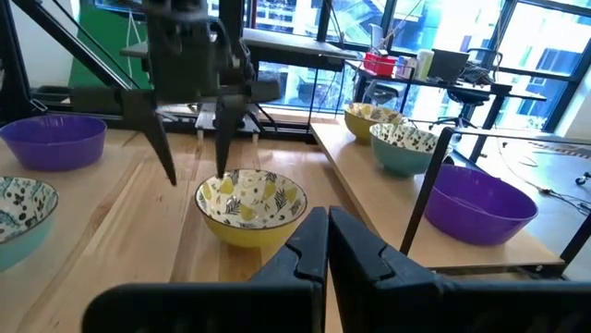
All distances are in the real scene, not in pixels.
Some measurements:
Going straight from the point at (572, 48) to the point at (524, 24) covers 80 centimeters.
From the camera's viewpoint, the closer of the point at (39, 66) and the point at (571, 216) is the point at (571, 216).
Seen from the camera, the point at (525, 127) lies at a depth of 396 centimeters.
From where the picture was taken, the point at (572, 48) is about 367 centimeters away.
The z-distance from the camera to the point at (269, 19) is 300 centimeters.
The camera is separated from the point at (524, 24) by 346 centimeters.
